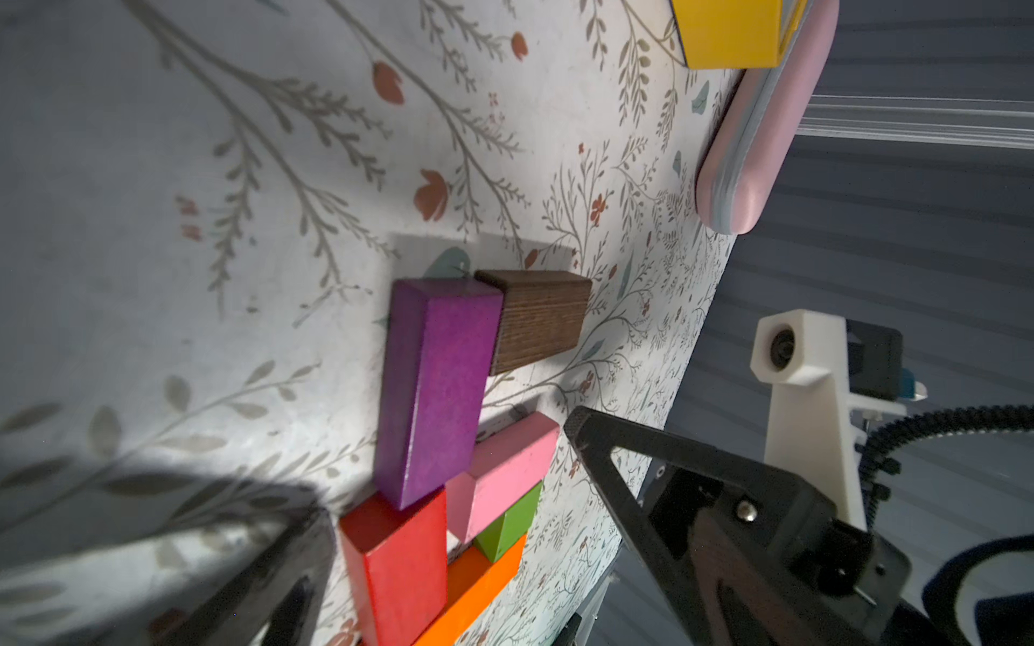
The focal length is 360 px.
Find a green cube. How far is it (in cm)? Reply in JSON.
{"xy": [507, 525], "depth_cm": 15.8}
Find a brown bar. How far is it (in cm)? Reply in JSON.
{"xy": [539, 323], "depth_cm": 12.5}
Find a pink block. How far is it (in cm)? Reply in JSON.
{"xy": [504, 475], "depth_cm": 13.9}
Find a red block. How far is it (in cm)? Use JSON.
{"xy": [398, 566], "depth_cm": 10.7}
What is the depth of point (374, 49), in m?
0.070
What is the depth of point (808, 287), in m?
0.543
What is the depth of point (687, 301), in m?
0.400
